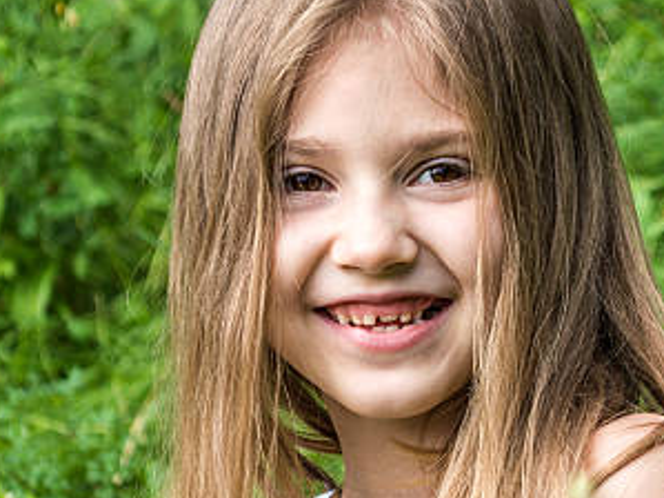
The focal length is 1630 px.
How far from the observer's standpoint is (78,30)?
3715 millimetres

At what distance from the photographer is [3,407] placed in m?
2.86

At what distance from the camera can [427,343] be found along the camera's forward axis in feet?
4.85

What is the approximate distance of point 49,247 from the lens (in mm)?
3435

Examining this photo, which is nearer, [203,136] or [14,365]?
[203,136]

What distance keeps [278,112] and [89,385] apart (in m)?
1.87

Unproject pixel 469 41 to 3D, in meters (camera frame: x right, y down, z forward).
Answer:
(0.12, -0.19, 1.45)

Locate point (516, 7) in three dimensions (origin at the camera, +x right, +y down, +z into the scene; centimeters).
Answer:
(17, -22, 150)

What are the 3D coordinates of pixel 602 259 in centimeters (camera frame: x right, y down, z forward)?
(26, 1, 155)

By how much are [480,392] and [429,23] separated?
335 mm

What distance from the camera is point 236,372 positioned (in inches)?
63.4

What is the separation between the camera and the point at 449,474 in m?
1.52

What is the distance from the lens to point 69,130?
3.43 meters

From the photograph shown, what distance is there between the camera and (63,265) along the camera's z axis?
3.55 meters

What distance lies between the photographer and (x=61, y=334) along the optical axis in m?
3.53

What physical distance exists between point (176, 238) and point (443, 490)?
1.31 feet

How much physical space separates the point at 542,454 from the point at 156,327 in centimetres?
160

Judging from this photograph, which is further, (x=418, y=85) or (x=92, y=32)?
(x=92, y=32)

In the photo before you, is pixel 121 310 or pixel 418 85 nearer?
pixel 418 85

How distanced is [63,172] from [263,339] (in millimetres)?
1961

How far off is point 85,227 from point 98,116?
0.94 ft
